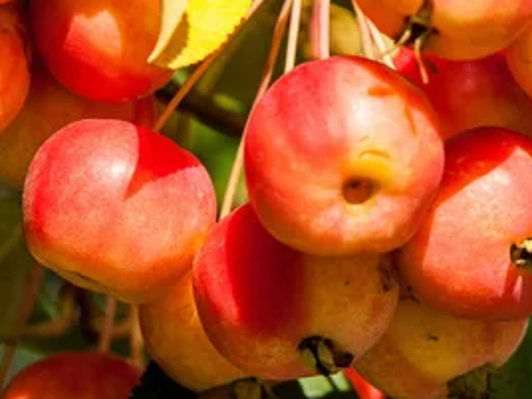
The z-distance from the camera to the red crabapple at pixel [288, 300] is 32 cm.
